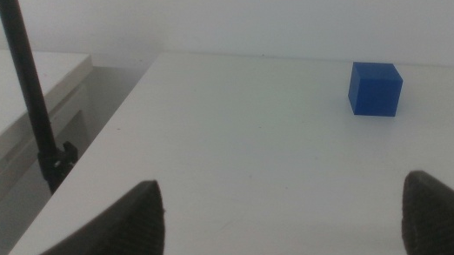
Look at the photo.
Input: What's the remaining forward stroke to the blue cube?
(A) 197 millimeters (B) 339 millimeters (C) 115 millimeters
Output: B
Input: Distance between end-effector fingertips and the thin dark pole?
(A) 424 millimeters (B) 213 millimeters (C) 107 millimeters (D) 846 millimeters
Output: A
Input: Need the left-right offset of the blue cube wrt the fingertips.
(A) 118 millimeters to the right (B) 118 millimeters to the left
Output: A
